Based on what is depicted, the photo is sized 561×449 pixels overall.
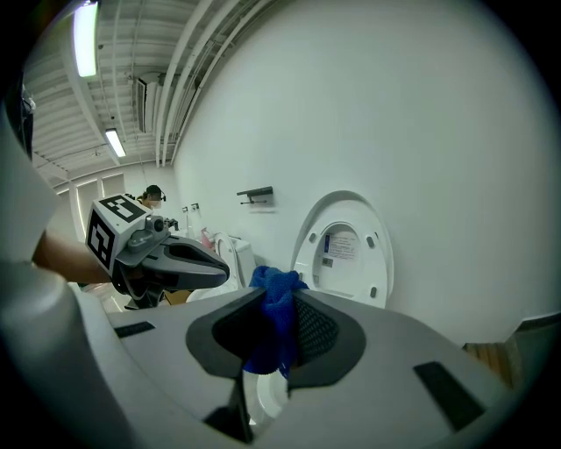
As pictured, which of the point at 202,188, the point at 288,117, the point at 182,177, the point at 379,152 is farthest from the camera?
the point at 182,177

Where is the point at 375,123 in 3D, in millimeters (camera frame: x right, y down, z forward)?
(390, -411, 395)

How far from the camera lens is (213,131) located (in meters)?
1.22

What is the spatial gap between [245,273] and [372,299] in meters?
0.81

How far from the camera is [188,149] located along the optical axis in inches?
76.31

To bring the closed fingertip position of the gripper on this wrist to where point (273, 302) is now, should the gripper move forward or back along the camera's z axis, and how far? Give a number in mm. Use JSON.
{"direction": "back", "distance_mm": 20}

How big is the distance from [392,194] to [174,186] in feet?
15.99

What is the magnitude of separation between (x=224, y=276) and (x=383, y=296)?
0.53 metres

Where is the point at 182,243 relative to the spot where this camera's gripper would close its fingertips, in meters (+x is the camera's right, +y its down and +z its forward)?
(-0.144, -0.023, 0.071)

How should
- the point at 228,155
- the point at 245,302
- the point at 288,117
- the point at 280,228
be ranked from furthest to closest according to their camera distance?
the point at 228,155 > the point at 280,228 > the point at 288,117 > the point at 245,302

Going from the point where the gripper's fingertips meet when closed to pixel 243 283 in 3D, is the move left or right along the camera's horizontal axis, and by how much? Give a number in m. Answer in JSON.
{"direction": "left", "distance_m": 0.272}

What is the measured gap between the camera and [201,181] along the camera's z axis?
174.7cm

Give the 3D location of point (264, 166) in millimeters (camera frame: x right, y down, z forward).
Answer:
(-108, -390, 856)

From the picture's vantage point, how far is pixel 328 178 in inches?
23.66

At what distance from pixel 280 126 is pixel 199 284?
858mm

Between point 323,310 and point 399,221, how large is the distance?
59.4 centimetres

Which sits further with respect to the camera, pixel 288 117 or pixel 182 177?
pixel 182 177

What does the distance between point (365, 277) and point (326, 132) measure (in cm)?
64.9

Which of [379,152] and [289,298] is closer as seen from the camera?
[289,298]

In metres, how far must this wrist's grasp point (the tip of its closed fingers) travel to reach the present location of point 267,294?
0.01

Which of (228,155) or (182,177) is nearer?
(228,155)

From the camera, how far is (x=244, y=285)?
0.94 metres

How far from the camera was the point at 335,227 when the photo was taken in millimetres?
556

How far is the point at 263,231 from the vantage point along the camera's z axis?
1040 millimetres

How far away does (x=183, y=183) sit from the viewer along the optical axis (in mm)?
2584

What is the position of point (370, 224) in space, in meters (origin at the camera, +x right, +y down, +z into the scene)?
(0.355, 0.005, 0.466)

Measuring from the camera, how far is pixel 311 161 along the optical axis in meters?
0.63
